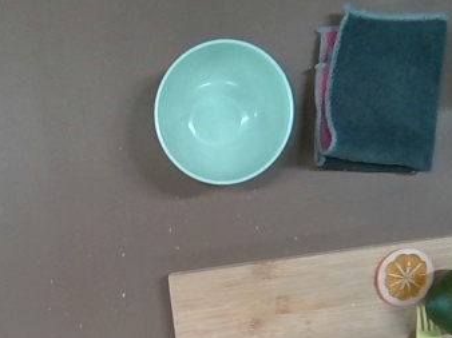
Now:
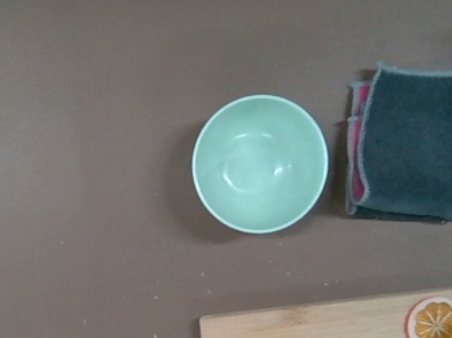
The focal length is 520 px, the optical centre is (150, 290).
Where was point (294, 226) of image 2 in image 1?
[261, 178]
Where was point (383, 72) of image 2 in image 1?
[350, 16]
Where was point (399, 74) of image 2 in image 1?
[367, 18]
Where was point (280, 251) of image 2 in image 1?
[248, 205]
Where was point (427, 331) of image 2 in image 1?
[397, 284]
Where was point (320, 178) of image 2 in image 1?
[286, 126]
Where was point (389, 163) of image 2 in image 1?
[357, 111]
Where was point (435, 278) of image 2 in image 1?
[405, 230]
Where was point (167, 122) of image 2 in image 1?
[130, 72]
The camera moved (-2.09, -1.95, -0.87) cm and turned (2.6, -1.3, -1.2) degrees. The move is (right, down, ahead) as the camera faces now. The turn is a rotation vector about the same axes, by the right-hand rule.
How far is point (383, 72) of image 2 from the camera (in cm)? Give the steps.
In image 1: (350, 16)
Lens distortion: small
Without the rotation = (350, 16) rotated by (-2.6, 1.3, 1.2) degrees = (364, 47)
Parallax in y = 47 - 72 = -25 px
Pixels from centre = 47 - 290 = -243 px
Depth = (focal length × move down - pixels from centre × move ahead) / parallax = (520 × (-1.95) - (-243) × (-0.87)) / (-25) = (-1014 - 211.41) / (-25) = -1225.41 / (-25) = 49.0 cm
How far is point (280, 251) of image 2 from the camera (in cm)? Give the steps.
In image 1: (248, 205)
Lens distortion: small
Without the rotation = (248, 205) rotated by (-2.6, 1.3, 1.2) degrees = (261, 231)
Parallax in y = 231 - 251 = -20 px
Pixels from centre = 231 - 290 = -59 px
Depth = (focal length × move down - pixels from centre × move ahead) / parallax = (520 × (-1.95) - (-59) × (-0.87)) / (-20) = (-1014 - 51.33) / (-20) = -1065.33 / (-20) = 53.3 cm
